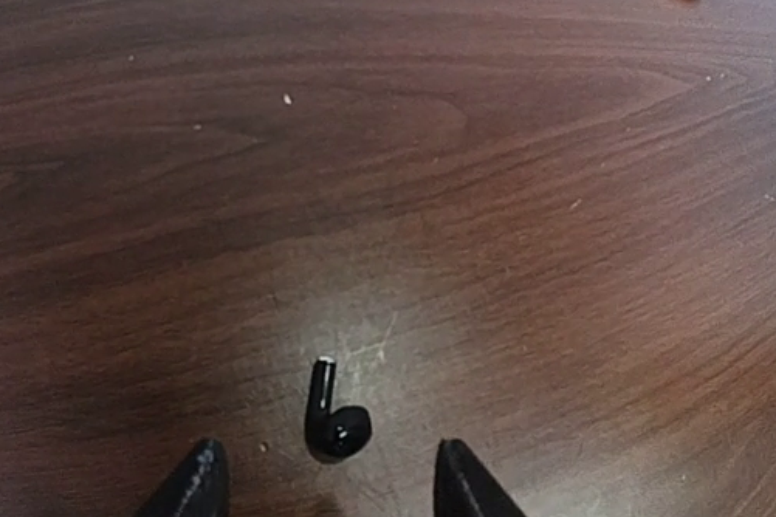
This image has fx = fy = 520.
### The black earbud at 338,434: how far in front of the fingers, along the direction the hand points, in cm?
roughly 3.4 cm

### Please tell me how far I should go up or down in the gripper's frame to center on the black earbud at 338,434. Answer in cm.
down 3.2 cm

